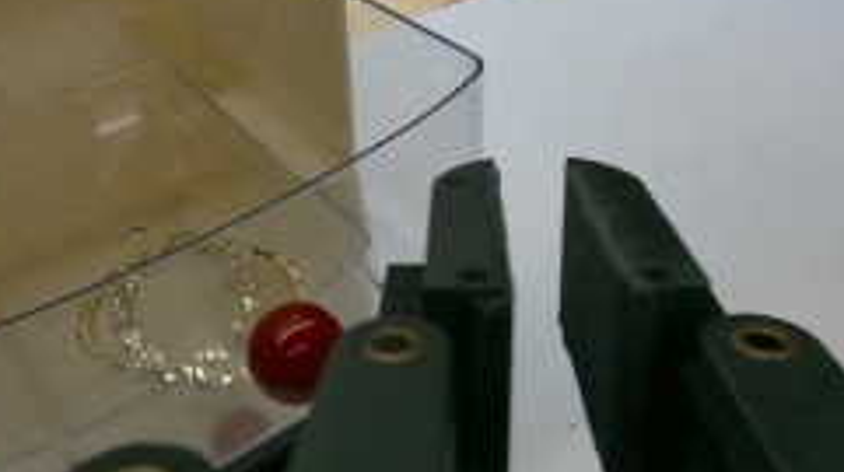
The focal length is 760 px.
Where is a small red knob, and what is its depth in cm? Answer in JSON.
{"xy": [292, 347], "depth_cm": 11.8}
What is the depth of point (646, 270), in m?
0.079
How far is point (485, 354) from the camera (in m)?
0.077
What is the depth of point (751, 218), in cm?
36.7
